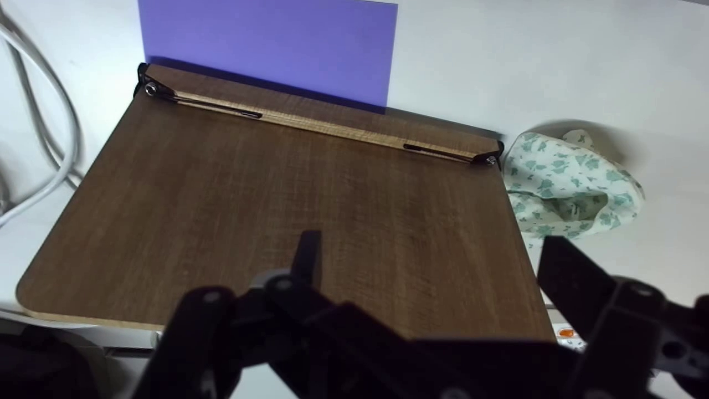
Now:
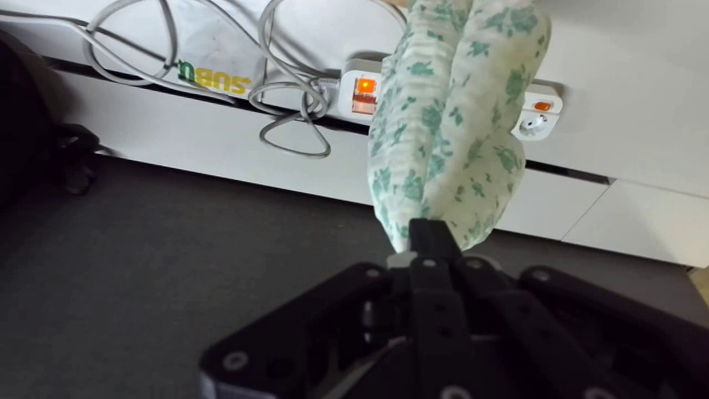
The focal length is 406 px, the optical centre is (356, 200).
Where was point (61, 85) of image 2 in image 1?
[118, 370]
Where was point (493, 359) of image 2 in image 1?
on the gripper
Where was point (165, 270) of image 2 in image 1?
out of view
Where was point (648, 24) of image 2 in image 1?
[662, 253]
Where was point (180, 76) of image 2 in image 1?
hidden
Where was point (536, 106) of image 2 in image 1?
hidden
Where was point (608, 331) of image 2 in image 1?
on the gripper
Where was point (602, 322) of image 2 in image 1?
on the gripper
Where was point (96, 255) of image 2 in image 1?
out of view
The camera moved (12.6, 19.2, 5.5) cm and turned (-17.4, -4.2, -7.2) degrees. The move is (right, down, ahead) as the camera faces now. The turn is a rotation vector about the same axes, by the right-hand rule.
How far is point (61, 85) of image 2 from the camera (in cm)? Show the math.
Same point in image 1: (118, 370)
Lens distortion: small
Without the rotation = (118, 370) rotated by (17.4, 4.2, 7.2) degrees = (160, 209)
Disparity in y = 209 - 85 = 124 px
Pixels from centre = 209 - 200 = 9 px
Depth = (focal length * move down - pixels from centre * move ahead) / disparity = (406 * 19.2 - 9 * 5.5) / 124 = (7795.2 - 49.5) / 124 = 7745.7 / 124 = 62.5 cm
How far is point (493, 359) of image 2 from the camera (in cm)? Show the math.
Same point in image 1: it moves with the camera, so can't triangulate
Estimated depth ≈ 8.9 cm
